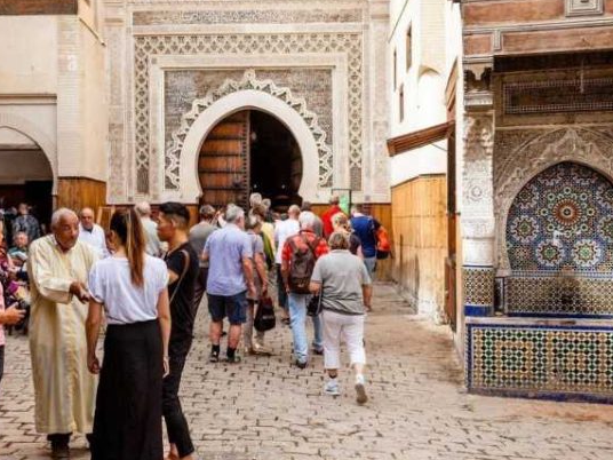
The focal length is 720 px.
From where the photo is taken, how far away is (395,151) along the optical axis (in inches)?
308

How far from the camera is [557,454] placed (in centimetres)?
460

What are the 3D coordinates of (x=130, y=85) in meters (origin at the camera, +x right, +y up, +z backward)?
(-3.33, 2.75, -13.60)

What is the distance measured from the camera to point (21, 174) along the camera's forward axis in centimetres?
1445

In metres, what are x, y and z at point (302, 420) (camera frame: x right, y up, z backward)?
(-0.03, -1.34, -5.10)

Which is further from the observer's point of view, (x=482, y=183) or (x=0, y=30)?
(x=0, y=30)

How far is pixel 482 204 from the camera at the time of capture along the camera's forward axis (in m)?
6.23

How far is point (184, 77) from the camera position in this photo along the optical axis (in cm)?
1368

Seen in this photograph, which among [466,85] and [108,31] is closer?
[466,85]

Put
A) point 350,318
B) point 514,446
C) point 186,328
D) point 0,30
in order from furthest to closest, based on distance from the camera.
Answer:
point 0,30, point 350,318, point 514,446, point 186,328

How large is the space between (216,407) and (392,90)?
9.03m

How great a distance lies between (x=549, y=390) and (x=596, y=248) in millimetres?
1349

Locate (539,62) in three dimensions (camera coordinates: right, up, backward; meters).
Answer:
(1.97, 1.42, -6.23)

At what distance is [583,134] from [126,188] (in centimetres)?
925

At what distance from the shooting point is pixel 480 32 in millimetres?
5598

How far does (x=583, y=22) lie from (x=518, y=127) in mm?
1181

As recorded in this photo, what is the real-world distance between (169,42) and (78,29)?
80.9 inches

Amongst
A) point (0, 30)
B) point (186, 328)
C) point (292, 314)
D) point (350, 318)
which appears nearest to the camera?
point (186, 328)

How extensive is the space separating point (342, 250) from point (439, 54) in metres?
4.43

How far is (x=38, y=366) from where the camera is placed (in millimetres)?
4023

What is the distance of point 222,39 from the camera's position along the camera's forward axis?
1363cm

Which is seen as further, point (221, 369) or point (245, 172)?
point (245, 172)

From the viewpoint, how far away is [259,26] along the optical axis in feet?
44.6
